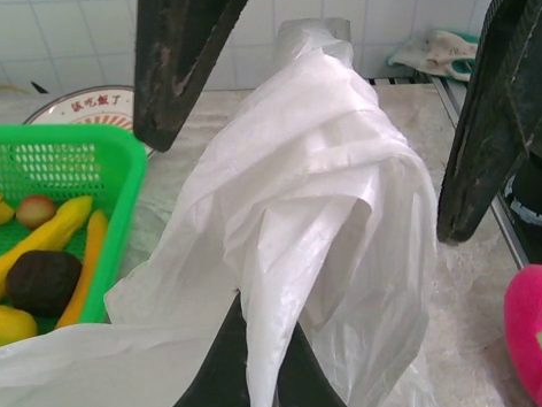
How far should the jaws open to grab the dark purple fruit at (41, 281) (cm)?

5.6 centimetres

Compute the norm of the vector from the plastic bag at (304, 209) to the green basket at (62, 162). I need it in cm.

43.9 centimetres

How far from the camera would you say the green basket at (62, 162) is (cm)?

47.0 centimetres

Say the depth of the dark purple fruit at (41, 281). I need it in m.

0.374 metres

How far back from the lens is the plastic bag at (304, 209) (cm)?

8.4 centimetres

